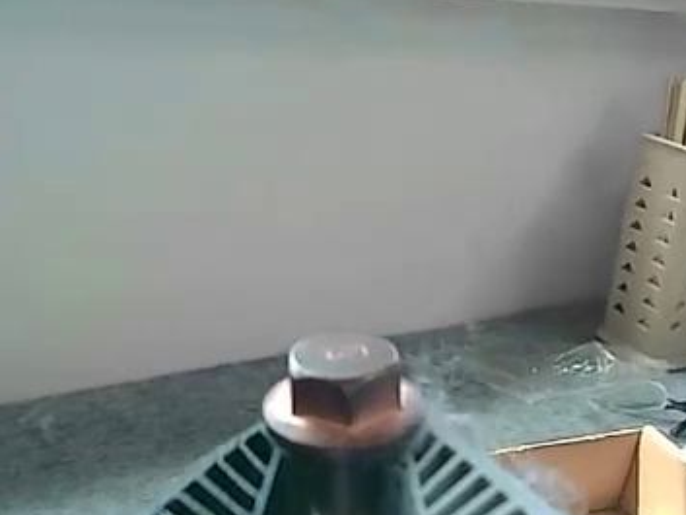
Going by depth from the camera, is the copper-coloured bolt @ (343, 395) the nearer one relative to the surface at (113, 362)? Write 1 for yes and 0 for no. 1
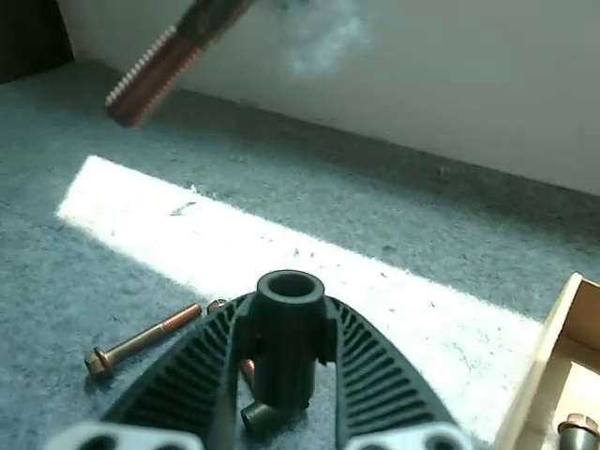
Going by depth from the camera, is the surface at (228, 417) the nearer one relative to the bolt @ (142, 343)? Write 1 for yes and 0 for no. 1
